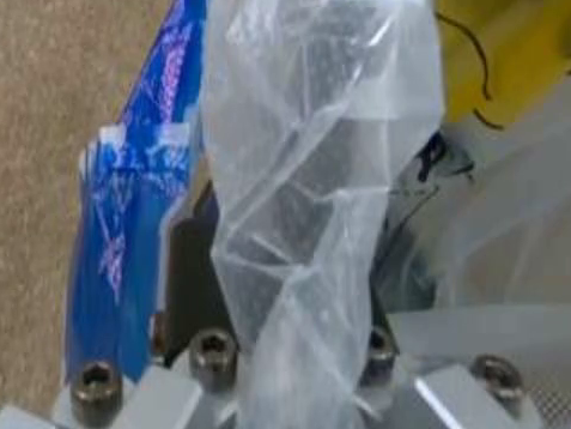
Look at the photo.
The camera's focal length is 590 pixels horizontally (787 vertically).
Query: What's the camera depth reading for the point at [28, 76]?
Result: 0.355 meters
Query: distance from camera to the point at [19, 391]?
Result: 0.312 meters
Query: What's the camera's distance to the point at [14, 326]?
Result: 0.319 meters
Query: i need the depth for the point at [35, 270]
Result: 0.330 meters
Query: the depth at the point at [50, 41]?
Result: 0.365 meters
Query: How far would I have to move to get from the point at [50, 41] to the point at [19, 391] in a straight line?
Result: 0.171 meters
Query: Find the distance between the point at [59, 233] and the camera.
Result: 0.340 meters
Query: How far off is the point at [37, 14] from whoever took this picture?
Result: 0.366 meters
